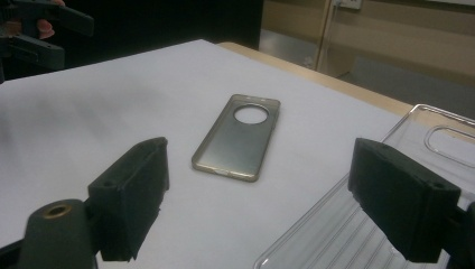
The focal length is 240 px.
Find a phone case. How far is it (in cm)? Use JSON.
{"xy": [238, 139], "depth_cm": 31.8}
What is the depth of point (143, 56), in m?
0.560
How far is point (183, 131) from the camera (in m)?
0.332
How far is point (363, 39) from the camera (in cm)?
154.5
